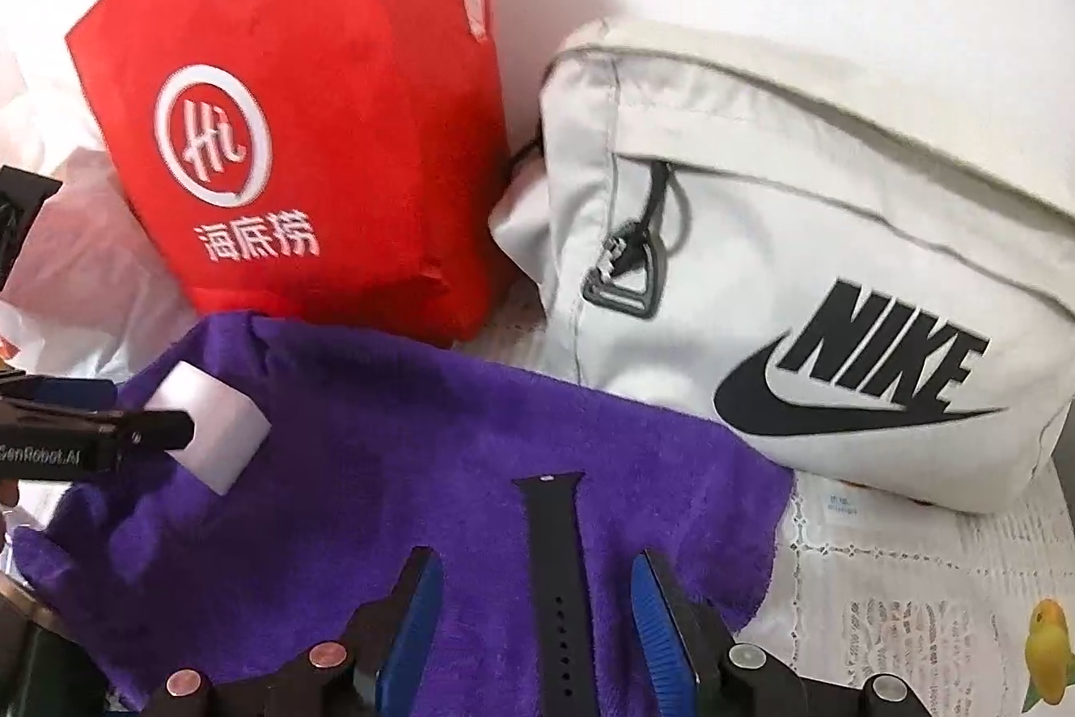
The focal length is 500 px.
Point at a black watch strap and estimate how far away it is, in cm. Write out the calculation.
Location: (564, 626)
Opposite edges: (535, 635), (592, 629)
Size in pixels = √((592 − 535)² + (635 − 629)²) = 57 px
Actual size ≈ 2.2 cm
Distance = focal length × actual size ÷ size in pixels = 500 × 2.2 ÷ 57 = 19.3 cm
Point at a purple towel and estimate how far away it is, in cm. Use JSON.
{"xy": [397, 497], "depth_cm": 22.5}
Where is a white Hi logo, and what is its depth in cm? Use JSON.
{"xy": [259, 139], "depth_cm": 17.5}
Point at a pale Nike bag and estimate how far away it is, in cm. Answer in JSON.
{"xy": [809, 271], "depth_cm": 15.7}
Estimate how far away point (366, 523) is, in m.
0.217
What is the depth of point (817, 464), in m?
0.200
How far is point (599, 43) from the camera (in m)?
0.154
